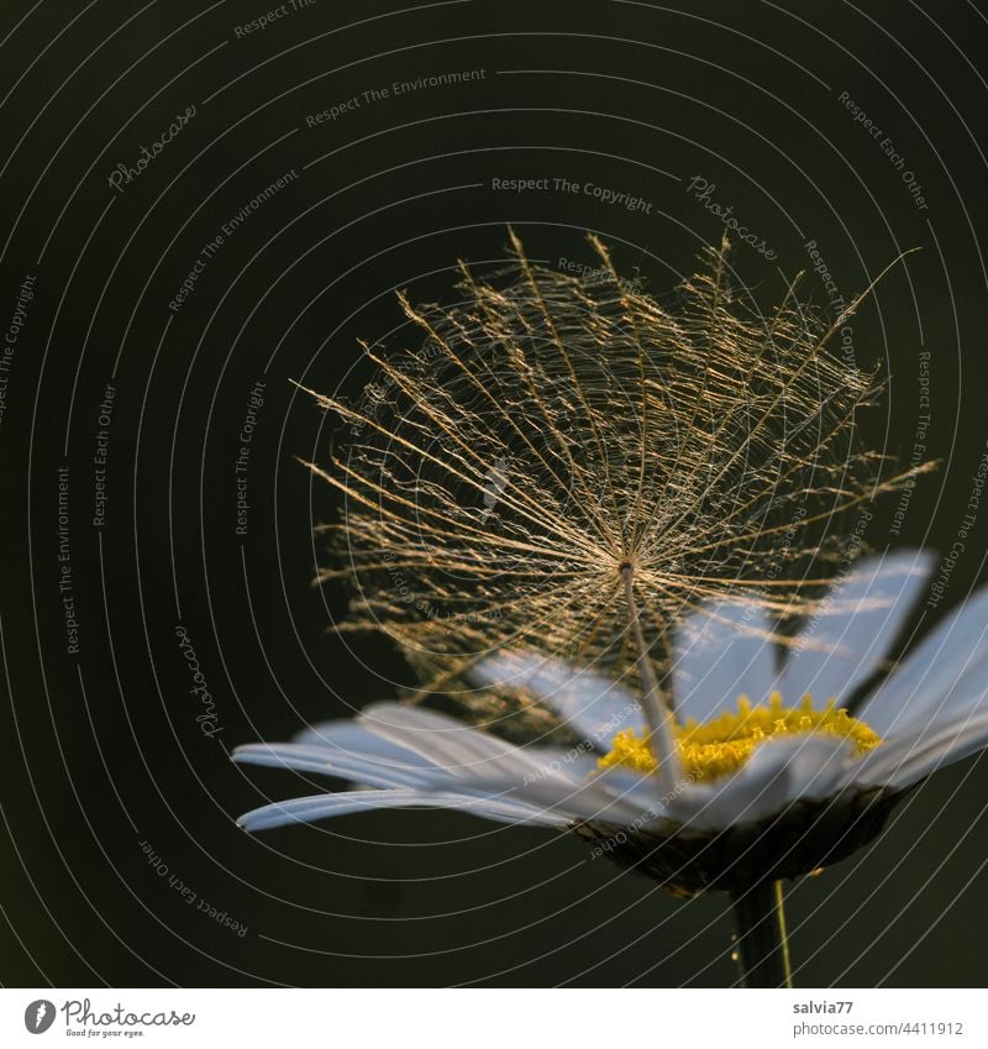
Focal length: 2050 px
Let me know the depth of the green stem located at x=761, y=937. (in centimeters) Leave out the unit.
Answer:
11.1
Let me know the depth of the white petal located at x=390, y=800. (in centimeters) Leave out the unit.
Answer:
11.8
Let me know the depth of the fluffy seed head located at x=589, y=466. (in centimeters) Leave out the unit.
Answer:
13.1
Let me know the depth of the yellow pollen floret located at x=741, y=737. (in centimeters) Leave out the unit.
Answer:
12.9
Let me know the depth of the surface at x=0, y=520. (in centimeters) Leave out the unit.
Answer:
17.7
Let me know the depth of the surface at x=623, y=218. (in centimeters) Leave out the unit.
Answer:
17.7
